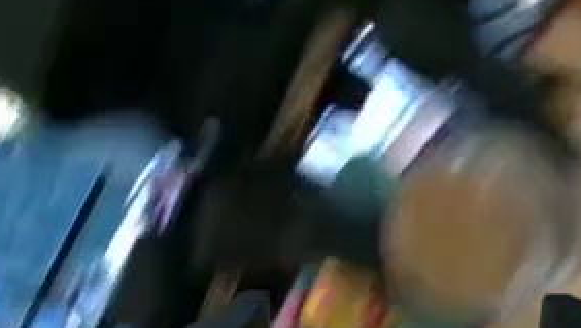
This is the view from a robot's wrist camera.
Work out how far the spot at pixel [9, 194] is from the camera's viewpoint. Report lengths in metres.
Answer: The depth is 3.459 m.
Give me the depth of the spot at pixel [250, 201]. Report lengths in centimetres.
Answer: It's 18.4 cm away.
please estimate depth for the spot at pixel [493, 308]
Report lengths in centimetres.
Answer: 13.7 cm or so.
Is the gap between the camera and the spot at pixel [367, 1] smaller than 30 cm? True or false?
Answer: True.
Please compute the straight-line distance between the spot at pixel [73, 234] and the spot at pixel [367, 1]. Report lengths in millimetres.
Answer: I'd say 3623 mm.
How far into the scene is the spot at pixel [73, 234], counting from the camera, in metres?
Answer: That's 3.574 m.
